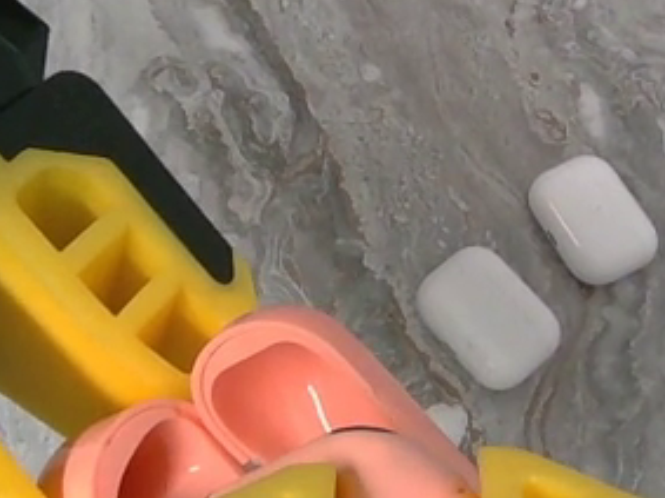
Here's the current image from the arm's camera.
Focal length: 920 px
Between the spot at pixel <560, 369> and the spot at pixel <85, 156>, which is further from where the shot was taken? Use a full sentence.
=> Of the spot at pixel <85, 156> and the spot at pixel <560, 369>, the more remote from the camera is the spot at pixel <560, 369>.
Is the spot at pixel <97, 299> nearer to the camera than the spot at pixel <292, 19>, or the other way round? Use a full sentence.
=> Depth-wise, of the spot at pixel <292, 19> and the spot at pixel <97, 299>, the nearer is the spot at pixel <97, 299>.
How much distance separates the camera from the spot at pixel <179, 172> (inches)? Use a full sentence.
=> Looking through the camera, the spot at pixel <179, 172> is about 17.0 inches away.
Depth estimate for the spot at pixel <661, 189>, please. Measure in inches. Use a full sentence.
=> The range from the camera to the spot at pixel <661, 189> is 17.3 inches.
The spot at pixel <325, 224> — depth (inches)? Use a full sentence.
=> The estimated depth of the spot at pixel <325, 224> from the camera is 16.7 inches.
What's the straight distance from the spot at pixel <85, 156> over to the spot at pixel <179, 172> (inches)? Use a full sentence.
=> Taking depth into account, the spot at pixel <85, 156> and the spot at pixel <179, 172> are 11.8 inches apart.
